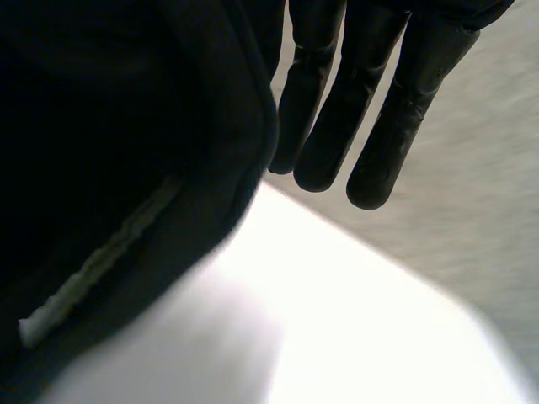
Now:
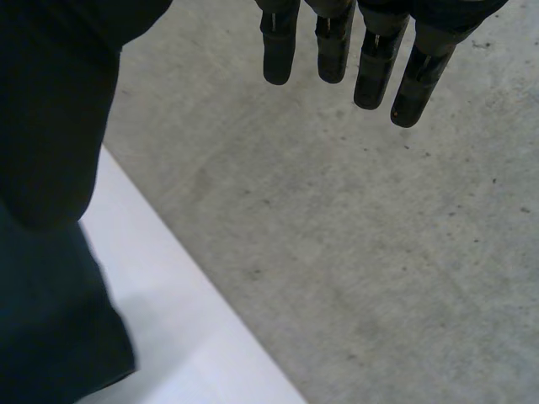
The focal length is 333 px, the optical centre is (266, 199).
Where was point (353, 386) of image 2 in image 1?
[404, 218]
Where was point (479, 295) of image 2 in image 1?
[494, 99]
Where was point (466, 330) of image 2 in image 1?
[490, 134]
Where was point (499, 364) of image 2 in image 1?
[525, 153]
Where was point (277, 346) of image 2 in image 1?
[331, 209]
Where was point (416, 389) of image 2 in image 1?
[458, 200]
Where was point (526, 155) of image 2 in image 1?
out of view
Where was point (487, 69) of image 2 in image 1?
out of view
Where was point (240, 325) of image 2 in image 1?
[294, 202]
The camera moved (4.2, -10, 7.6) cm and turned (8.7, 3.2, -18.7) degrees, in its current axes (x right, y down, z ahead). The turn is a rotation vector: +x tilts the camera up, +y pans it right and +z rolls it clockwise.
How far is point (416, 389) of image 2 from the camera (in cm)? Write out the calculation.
In image 1: (458, 200)
Lens distortion: small
Corrected for the turn = (458, 200) rotated by (-8.7, -3.2, 18.7) degrees = (420, 308)
Shift in y = 308 - 389 = -81 px
Pixels from centre = 308 - 199 = 109 px
Depth = (focal length * move down - pixels from centre * move ahead) / shift = (333 * (-10) - 109 * 7.6) / (-81) = (-3330 - 828.4) / (-81) = -4158.4 / (-81) = 51.3 cm
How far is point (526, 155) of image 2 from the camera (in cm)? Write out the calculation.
In image 1: out of view, so can't triangulate
Estimated depth: about 47.4 cm
